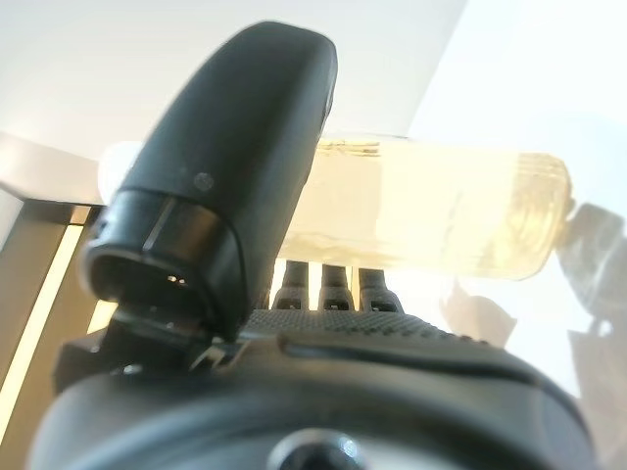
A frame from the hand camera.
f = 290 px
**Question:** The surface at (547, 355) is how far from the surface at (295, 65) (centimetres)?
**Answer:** 14.1

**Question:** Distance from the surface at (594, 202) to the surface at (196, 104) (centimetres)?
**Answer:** 13.6

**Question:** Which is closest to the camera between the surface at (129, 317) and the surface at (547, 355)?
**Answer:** surface at (129, 317)

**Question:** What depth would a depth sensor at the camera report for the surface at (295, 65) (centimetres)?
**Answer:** 7.0

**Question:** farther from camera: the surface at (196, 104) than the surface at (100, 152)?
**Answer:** No

